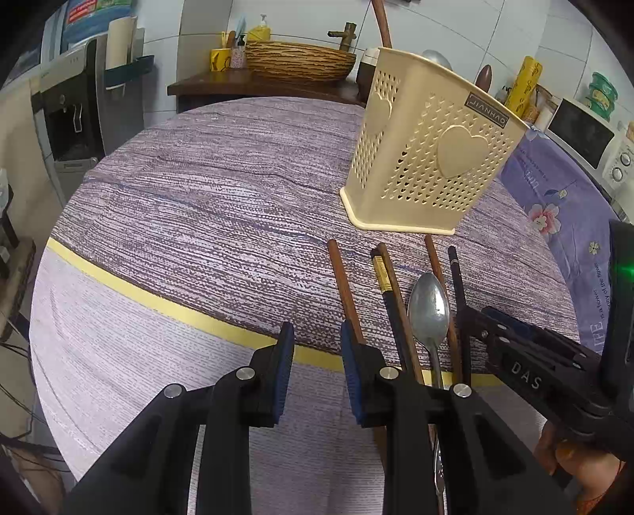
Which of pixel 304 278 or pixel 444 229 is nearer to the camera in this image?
pixel 304 278

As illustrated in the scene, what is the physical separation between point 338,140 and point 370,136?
0.182 meters

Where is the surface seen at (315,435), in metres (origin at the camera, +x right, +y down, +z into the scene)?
(-0.001, 0.092, 0.109)

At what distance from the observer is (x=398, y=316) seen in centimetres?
16.1

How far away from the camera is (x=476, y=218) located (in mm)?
290

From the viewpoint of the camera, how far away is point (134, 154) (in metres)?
0.226

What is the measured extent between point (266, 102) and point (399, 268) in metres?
0.433

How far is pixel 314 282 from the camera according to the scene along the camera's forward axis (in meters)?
0.171

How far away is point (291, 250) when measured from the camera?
0.184 meters

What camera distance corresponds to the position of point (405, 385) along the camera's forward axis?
0.227 ft

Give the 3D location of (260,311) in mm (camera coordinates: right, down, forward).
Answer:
(-36, 29, 149)

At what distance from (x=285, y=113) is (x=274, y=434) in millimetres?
458

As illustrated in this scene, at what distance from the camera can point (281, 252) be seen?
0.181 meters

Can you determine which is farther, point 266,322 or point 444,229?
point 444,229

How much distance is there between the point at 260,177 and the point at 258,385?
21.0cm

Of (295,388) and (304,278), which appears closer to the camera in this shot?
(295,388)

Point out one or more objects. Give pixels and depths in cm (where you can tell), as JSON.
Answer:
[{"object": "yellow mug", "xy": [219, 60]}, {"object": "woven basket", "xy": [298, 61], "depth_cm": 51.4}, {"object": "bench", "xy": [178, 206], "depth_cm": 18.5}, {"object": "water dispenser", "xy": [69, 115]}, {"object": "microwave", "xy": [591, 137]}]

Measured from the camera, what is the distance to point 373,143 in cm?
17.1
